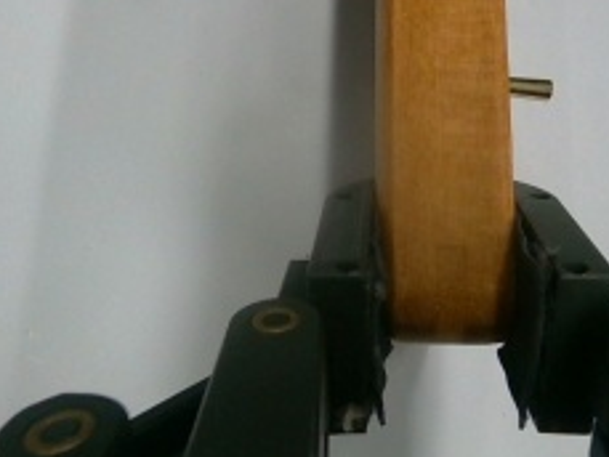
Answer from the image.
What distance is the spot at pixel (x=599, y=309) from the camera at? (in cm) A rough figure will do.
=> 7 centimetres
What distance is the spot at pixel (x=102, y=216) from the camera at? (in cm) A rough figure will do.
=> 17 centimetres
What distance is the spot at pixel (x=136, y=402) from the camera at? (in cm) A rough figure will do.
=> 17 centimetres
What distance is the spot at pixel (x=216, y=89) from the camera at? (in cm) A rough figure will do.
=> 19 centimetres
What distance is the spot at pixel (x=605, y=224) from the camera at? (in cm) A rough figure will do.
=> 25 centimetres
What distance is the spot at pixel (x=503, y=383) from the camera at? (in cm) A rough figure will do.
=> 22 centimetres
